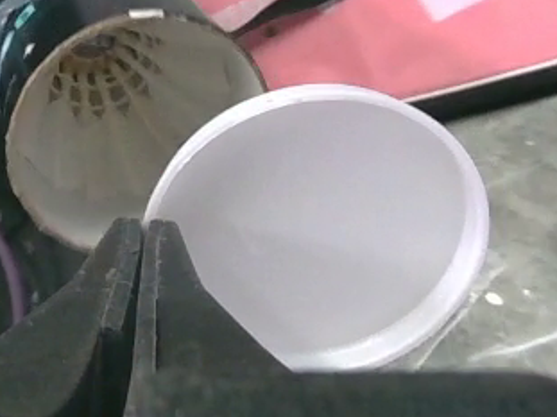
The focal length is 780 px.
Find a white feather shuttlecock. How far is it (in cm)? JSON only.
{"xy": [151, 74], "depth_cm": 19.9}
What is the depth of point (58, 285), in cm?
50.6
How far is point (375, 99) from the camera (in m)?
0.135
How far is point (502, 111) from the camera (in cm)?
41.0
